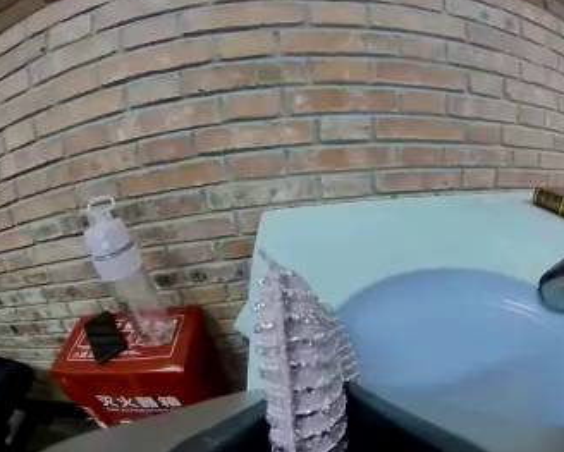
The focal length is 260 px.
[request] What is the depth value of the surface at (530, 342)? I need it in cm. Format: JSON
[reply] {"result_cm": 14.5}
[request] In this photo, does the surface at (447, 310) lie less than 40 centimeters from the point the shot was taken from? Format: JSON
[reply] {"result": true}
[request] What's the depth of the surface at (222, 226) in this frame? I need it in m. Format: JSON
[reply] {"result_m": 0.582}
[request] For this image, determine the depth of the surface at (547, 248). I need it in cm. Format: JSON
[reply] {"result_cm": 28.5}
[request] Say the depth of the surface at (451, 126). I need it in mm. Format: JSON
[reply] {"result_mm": 527}
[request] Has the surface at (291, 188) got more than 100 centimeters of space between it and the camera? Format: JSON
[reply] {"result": false}
